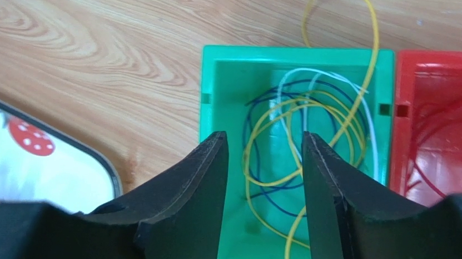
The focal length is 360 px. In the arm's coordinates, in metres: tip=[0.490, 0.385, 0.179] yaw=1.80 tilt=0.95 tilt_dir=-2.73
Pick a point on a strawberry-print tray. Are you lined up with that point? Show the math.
Strawberry-print tray: at (15, 161)
Spot straight below the gripper: (312, 127)
Error right in the image ≈ -0.316 m
Error up in the image ≈ -0.036 m
Image right, in the arm's axes = (cos(yaw), sin(yaw)) = (cos(1.80), sin(1.80)) = (-0.227, 0.974)
Image up, in the arm's axes = (-sin(yaw), cos(yaw)) = (-0.974, -0.227)
Move = error right * image right + error up * image up = -0.316 * (-0.227, 0.974) + (-0.036) * (-0.974, -0.227) = (0.107, -0.300) m
New position = tip + move = (0.490, 0.385) + (0.107, -0.300) = (0.597, 0.085) m
Distance to move = sqrt(0.107^2 + (-0.300)^2) = 0.319 m
Lined up (within 0.02 m)? 0.319 >= 0.02, so no
